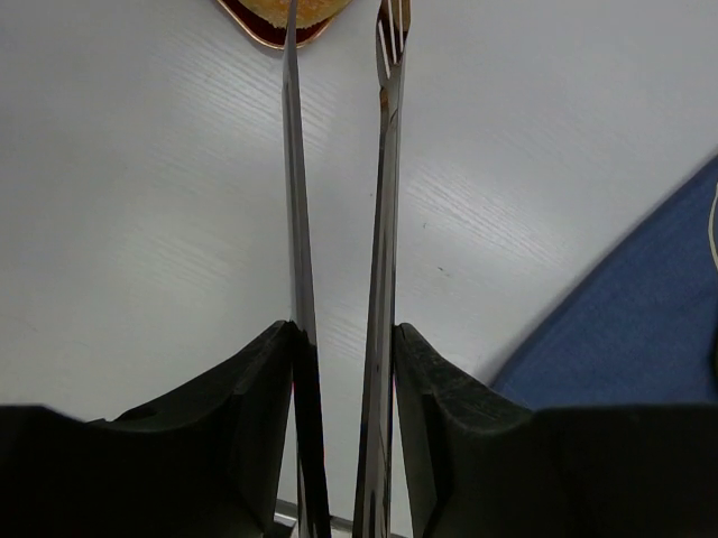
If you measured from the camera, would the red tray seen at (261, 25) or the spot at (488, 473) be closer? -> the spot at (488, 473)
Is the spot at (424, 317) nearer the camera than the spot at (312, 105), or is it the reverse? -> the spot at (312, 105)
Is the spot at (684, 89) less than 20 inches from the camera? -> yes
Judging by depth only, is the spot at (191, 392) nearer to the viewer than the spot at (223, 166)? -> yes
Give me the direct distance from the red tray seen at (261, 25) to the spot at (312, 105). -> roughly 2 inches
